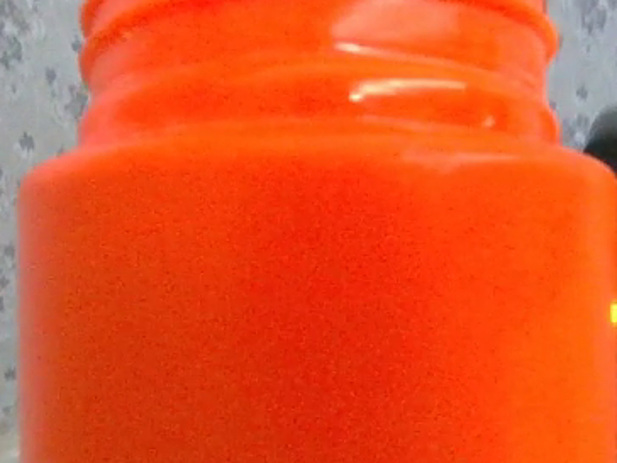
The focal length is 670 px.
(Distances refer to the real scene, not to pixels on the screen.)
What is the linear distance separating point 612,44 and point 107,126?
26.58 inches

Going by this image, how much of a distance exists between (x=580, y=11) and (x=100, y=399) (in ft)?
2.284

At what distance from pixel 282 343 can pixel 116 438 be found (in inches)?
0.60

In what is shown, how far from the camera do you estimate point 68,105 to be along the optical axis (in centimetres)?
55.6

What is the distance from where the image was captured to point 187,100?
54 millimetres

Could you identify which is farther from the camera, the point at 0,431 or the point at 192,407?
the point at 0,431

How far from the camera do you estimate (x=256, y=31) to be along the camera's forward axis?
0.055 meters

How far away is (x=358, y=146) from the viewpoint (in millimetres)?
48

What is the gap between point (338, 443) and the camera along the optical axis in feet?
0.153

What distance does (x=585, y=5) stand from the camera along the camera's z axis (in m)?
0.644

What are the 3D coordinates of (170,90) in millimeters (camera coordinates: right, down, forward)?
(-11, -11, 55)

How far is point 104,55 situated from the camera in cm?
6.2

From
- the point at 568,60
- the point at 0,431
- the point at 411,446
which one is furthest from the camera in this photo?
the point at 568,60

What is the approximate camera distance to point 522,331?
5.0 centimetres

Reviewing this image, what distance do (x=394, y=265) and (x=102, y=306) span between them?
0.022 m

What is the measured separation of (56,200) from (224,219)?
16 mm

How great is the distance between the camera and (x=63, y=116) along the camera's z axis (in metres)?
0.554

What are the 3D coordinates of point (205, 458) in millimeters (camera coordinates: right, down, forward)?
(-7, 16, 47)

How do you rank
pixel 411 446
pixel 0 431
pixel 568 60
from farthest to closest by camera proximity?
pixel 568 60 → pixel 0 431 → pixel 411 446

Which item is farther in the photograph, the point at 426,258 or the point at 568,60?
the point at 568,60

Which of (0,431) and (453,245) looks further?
(0,431)

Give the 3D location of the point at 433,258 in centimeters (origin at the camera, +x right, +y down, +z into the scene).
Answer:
(0.9, 0.2, 4.8)
